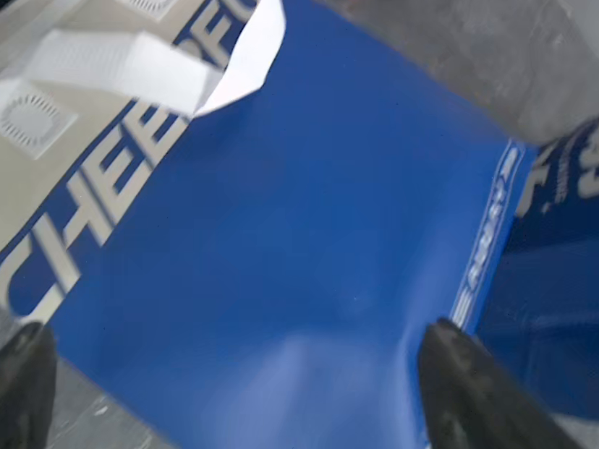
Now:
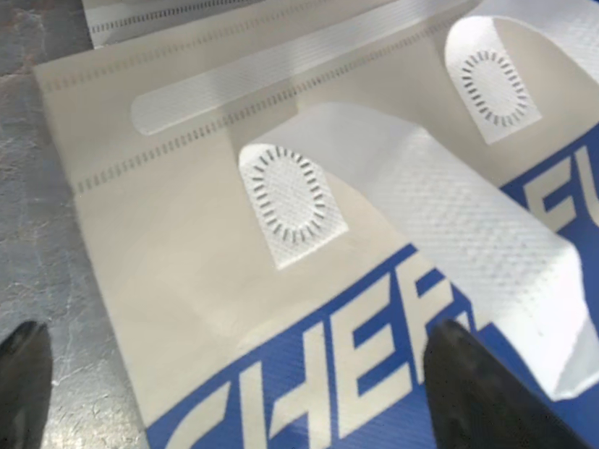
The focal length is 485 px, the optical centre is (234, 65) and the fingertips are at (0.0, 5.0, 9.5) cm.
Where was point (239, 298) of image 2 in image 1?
[15, 187]
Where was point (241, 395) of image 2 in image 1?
[39, 236]
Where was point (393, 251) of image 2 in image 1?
[118, 112]
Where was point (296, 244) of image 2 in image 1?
[44, 142]
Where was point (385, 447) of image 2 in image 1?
[149, 211]
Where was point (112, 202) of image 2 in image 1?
out of view
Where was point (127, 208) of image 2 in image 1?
out of view
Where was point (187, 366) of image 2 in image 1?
out of view
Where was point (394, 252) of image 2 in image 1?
[118, 112]
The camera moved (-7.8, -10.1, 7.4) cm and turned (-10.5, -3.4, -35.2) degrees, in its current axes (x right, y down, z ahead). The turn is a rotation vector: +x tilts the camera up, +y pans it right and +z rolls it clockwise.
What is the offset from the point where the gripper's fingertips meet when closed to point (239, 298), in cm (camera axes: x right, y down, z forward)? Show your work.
In image 1: (15, 187)
Lens distortion: small
Without the rotation = (15, 187) rotated by (10.5, 3.4, 35.2) degrees = (45, -35)
Disparity in y = -35 − 298 = -333 px
Pixels from centre = -35 − 65 = -100 px
Depth = (focal length × move down − pixels from centre × move ahead) / disparity = (485 × (-10.1) − (-100) × 7.4) / (-333) = (-4898.5 − (-740)) / (-333) = -4158.5 / (-333) = 12.5 cm
Right of the camera ≈ 0.1 cm
Down from the camera ≈ 5.6 cm
Offset = (right, down, depth) − fingertips = (0.1, 5.6, 12.5) − (0.0, 5.0, 9.5) = (0.1, 0.6, 3.0) cm
Between the fingers? no
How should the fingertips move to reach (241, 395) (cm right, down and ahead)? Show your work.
In image 1: (39, 236)
Lens distortion: small
Without the rotation = (39, 236) rotated by (10.5, 3.4, 35.2) degrees = (40, 17)
Disparity in y = 17 − 395 = -378 px
Pixels from centre = 17 − 65 = -48 px
Depth = (focal length × move down − pixels from centre × move ahead) / disparity = (485 × (-10.1) − (-48) × 7.4) / (-378) = (-4898.5 − (-355.2)) / (-378) = -4543.3 / (-378) = 12.0 cm
Right of the camera ≈ 0.2 cm
Down from the camera ≈ 7.6 cm
Offset = (right, down, depth) − fingertips = (0.2, 7.6, 12.0) − (0.0, 5.0, 9.5) = (0.2, 2.6, 2.5) cm
Between the fingers? no
